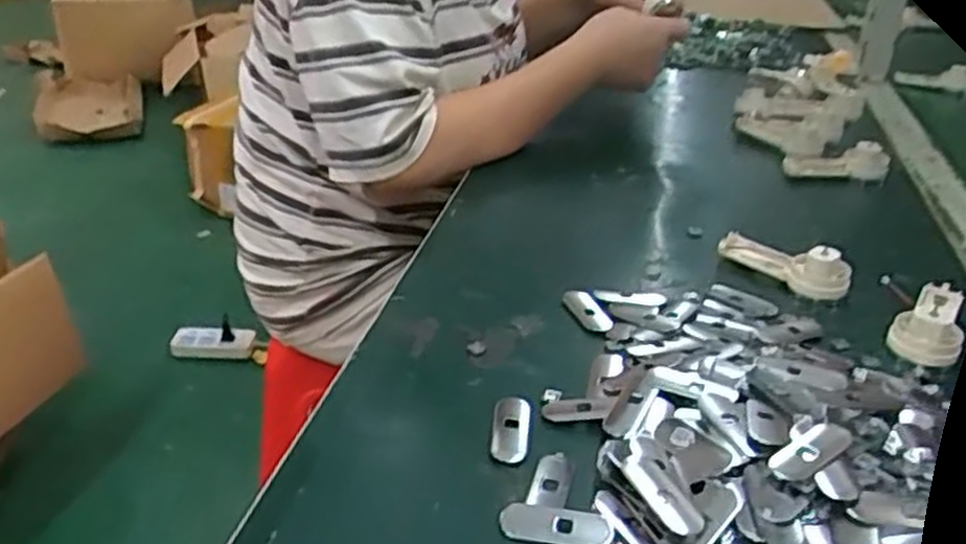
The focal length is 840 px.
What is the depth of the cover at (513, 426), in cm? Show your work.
Endpoints: (514, 396), (507, 464)
Real size ~ 3.7 cm
Size in pixels = sqrt((514 - 507)**2 + (464 - 396)**2) = 68 px
Distance from the camera = focal length * real size / size in pixels = 840 * 3.7 / 68 = 45.7 cm
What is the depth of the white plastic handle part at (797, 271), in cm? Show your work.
Endpoints: (718, 254), (852, 273)
Real size ~ 9.7 cm
Size in pixels = sqrt((852 - 718)**2 + (273 - 254)**2) = 135 px
Distance from the camera = focal length * real size / size in pixels = 840 * 9.7 / 135 = 60.4 cm
